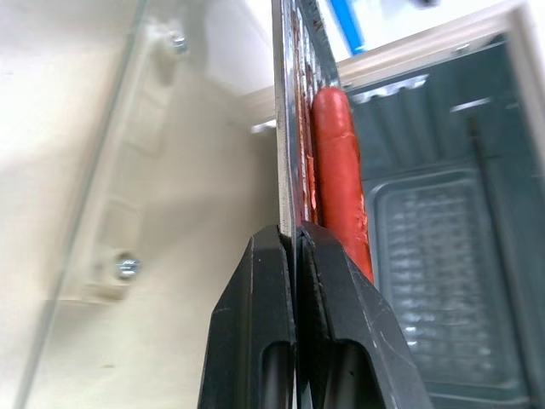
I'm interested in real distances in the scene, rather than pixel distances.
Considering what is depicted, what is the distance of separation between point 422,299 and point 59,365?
0.866 feet

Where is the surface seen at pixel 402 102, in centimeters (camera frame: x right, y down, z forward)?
(10.7, -8.1, 26.6)

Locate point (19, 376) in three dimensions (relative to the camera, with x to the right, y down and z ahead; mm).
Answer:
(-87, 60, 116)

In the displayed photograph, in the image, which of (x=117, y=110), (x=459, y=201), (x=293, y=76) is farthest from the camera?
(x=459, y=201)

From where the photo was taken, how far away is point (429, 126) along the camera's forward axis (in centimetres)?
28.1

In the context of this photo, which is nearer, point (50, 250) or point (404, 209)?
point (50, 250)

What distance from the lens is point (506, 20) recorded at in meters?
0.194

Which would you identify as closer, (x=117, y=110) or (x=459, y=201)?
(x=117, y=110)

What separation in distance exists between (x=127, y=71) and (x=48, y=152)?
0.066 metres

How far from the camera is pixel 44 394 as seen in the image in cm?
12.1

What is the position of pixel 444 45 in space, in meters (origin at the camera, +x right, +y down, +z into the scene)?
(0.117, -0.106, 0.221)

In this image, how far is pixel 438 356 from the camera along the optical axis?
26.0 cm

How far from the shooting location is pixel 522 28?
186 mm

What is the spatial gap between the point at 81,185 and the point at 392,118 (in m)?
0.240

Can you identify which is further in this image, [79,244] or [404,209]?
[404,209]

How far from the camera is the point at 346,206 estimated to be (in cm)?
11.5

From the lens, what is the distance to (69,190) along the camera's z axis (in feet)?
0.473

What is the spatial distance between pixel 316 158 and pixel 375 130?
197mm

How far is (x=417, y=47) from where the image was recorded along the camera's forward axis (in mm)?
231

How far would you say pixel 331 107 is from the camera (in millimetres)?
130

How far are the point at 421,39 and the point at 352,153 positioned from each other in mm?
160

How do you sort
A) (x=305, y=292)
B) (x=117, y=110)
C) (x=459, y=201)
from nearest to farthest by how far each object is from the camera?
(x=305, y=292) → (x=117, y=110) → (x=459, y=201)

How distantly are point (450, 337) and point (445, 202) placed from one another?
0.378ft
